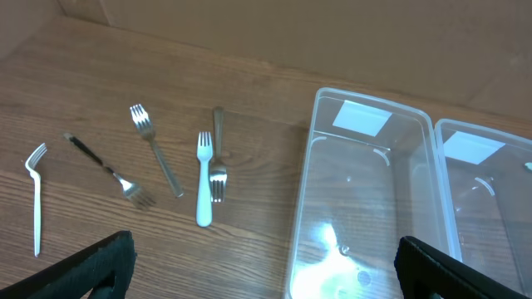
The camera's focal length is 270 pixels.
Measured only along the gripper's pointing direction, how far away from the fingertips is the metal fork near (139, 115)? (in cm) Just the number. 36.9
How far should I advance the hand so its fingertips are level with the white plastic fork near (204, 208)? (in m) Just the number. 0.244
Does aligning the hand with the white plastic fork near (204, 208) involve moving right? no
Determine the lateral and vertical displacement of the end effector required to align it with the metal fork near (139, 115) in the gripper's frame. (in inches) 8.6 left, then 3.0 down
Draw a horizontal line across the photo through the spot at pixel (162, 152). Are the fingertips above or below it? below
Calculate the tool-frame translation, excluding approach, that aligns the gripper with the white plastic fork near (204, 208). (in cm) 9.1 left, then 17.7 down
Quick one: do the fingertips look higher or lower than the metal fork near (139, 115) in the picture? lower
